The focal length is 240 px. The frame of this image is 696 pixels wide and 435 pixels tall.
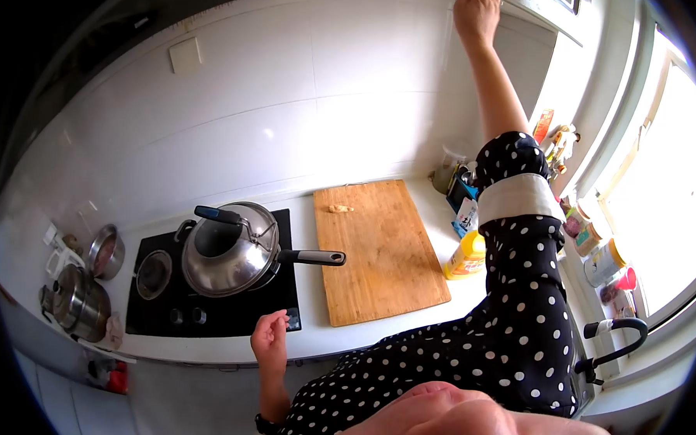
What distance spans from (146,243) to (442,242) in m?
1.20

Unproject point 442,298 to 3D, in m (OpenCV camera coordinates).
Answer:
(0.270, 0.231, 0.617)

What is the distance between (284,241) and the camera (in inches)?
31.55

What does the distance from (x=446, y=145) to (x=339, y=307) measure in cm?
65.9

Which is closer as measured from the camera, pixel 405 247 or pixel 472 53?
pixel 472 53

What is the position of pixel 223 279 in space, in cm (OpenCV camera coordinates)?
(-33.2, 16.4, 55.9)

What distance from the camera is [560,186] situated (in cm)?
71.4

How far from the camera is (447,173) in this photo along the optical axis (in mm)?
881

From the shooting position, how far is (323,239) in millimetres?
740

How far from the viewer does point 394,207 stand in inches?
32.26

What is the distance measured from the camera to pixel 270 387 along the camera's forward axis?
302mm

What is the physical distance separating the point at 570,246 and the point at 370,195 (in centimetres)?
85.5

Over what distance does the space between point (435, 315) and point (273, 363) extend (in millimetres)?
464

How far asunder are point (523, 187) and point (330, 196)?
696 mm

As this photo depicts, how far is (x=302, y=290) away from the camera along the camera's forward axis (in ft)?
2.21

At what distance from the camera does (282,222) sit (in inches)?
33.77

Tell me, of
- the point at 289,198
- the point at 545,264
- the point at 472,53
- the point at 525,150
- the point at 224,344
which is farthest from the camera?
the point at 289,198

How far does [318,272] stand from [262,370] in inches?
15.84

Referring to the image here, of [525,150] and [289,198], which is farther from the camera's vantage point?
[289,198]

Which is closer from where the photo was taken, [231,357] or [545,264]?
[545,264]

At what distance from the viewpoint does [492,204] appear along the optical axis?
248mm

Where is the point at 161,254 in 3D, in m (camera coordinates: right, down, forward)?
(-0.742, 0.143, 0.722)

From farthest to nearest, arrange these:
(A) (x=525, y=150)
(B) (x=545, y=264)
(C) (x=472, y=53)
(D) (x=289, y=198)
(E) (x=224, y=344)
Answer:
(D) (x=289, y=198) → (E) (x=224, y=344) → (C) (x=472, y=53) → (A) (x=525, y=150) → (B) (x=545, y=264)
